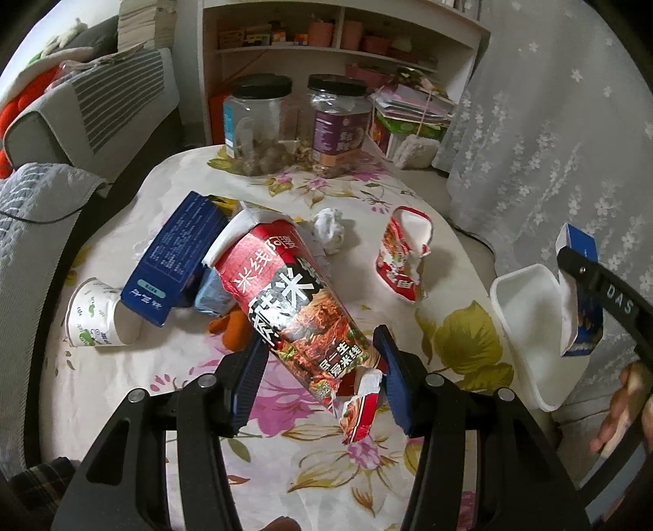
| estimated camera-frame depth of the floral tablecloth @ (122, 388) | 6.7 in |
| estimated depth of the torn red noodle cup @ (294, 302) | 3.8 in |
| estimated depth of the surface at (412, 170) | 37.8 in |
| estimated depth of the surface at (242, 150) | 13.7 in |
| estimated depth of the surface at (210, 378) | 3.0 in |
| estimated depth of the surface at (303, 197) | 13.9 in |
